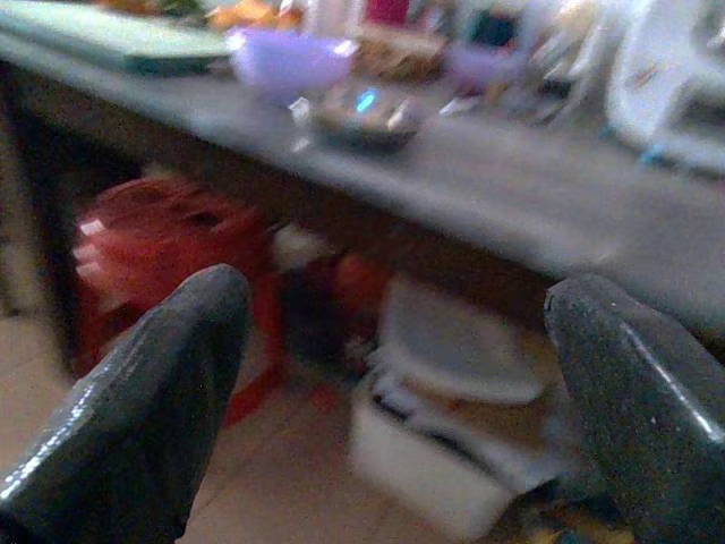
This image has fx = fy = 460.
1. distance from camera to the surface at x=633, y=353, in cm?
7.0cm
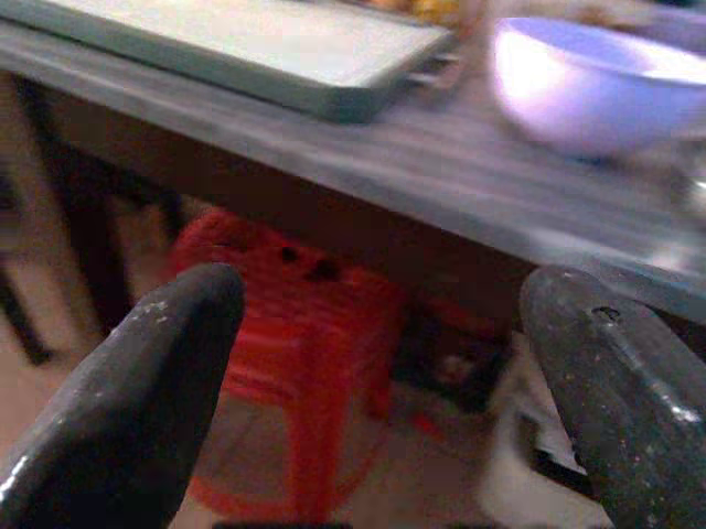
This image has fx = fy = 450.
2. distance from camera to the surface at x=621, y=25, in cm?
49.8cm
